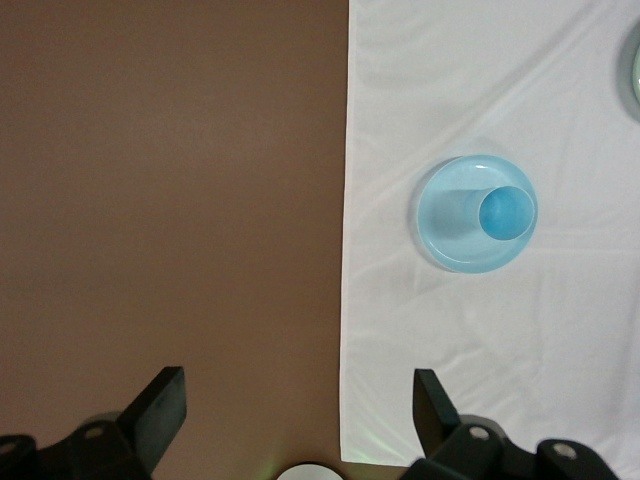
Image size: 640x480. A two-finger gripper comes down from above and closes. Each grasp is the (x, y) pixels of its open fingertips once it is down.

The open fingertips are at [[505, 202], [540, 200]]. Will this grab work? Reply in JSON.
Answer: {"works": true}

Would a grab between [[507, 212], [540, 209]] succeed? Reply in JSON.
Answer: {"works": true}

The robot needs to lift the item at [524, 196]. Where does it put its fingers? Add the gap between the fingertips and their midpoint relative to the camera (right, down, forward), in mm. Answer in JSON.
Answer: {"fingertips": [[485, 238], [505, 180]], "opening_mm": 90, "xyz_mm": [261, -52, 586]}

